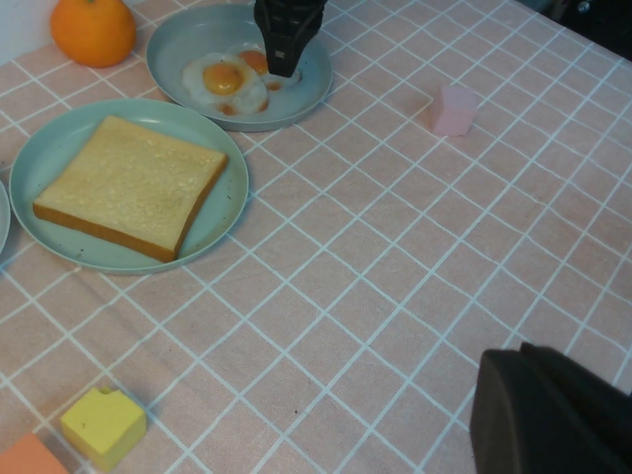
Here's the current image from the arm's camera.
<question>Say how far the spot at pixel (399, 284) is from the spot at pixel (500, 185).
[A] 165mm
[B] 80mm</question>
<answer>A</answer>
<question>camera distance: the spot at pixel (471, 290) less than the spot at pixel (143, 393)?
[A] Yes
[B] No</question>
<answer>B</answer>
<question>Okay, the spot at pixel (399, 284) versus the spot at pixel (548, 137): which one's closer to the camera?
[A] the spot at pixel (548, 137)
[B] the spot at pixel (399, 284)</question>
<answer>B</answer>
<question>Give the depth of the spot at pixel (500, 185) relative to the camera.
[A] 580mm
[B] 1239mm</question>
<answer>A</answer>
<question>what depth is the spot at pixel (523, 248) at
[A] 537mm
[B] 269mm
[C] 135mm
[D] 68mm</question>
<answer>A</answer>
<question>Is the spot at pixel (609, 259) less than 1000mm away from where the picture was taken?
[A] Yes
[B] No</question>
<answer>A</answer>
